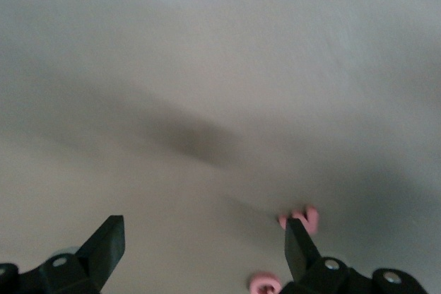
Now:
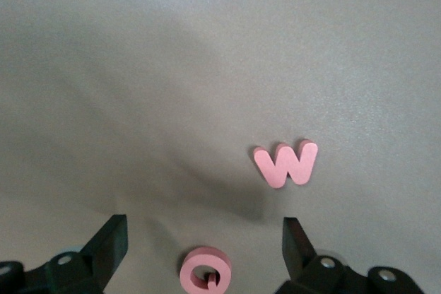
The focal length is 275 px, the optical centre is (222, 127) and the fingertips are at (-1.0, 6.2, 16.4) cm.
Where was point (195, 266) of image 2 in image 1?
[258, 284]
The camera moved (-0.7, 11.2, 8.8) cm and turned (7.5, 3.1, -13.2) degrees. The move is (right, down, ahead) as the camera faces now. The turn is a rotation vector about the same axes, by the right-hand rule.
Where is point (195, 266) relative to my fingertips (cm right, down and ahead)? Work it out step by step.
Match in image 1: (258, 284)
Lens distortion: small
Corrected for the turn = (258, 284) rotated by (-7.5, -3.1, 13.2) degrees = (201, 338)
Disparity in y = 338 - 266 = 72 px
Pixels from centre = 338 - 127 = 211 px
Depth = (focal length × move down - pixels from centre × move ahead) / disparity = (275 × 11.2 - 211 × 8.8) / 72 = (3080 - 1856.8) / 72 = 1223.2 / 72 = 17.0 cm
Right of the camera = (x - centre x) × depth / focal length = (195 - 222) × 17.0 / 275 = -1.7 cm
Down from the camera = (y - centre y) × depth / focal length = (266 - 127) × 17.0 / 275 = 8.6 cm
Offset = (right, down, depth) - fingertips = (-1.7, 8.6, 17.0) - (-1.0, 6.2, 16.4) = (-0.7, 2.4, 0.6) cm
Would closing now pinch that exact spot? no
